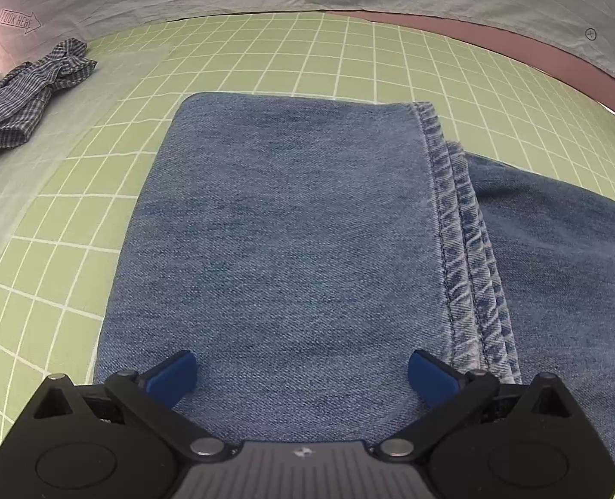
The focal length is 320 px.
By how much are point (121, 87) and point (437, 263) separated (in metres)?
0.384

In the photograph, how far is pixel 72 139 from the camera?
0.846 ft

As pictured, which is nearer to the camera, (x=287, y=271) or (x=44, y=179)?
(x=287, y=271)

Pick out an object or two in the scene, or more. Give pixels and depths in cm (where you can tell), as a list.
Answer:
- green grid mat [259,59]: 32.0 cm
- checked shirt [14,106]

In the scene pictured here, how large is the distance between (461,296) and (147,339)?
0.160 meters

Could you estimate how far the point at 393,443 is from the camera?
0.058m

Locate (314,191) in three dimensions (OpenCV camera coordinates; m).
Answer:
(0.004, -0.033, 0.181)

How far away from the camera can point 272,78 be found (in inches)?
11.59

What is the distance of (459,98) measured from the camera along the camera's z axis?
288 millimetres

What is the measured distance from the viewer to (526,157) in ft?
0.804

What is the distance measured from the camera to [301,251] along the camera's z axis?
16.5 centimetres

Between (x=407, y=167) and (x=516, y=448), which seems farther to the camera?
(x=407, y=167)

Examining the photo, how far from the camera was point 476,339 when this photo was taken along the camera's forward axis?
135 mm

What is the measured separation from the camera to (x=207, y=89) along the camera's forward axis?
0.939 feet

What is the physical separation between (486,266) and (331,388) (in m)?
0.106

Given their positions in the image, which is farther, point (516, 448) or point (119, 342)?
point (119, 342)

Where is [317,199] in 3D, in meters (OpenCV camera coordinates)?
(0.006, -0.028, 0.179)

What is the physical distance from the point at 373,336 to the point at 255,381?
0.059 m
